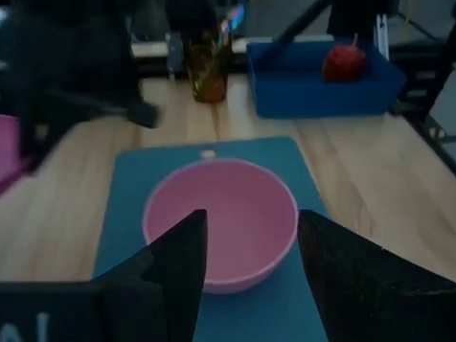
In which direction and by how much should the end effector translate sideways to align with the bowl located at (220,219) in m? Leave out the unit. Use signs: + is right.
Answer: -0.022
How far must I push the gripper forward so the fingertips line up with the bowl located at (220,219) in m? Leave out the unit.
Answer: 0.220
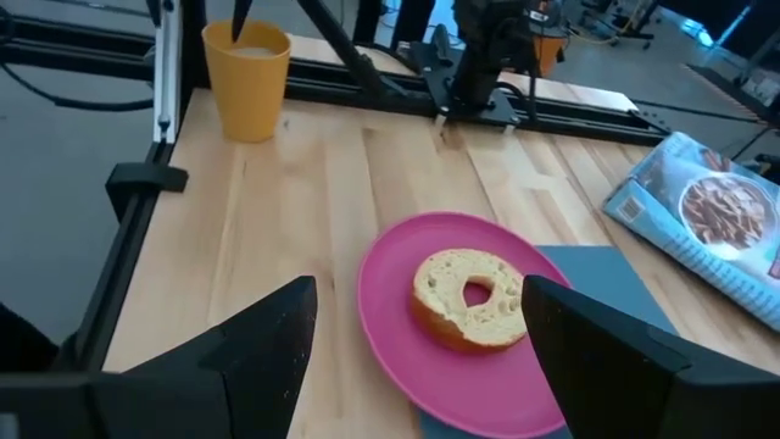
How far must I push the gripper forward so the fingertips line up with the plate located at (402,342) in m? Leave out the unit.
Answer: 0.147
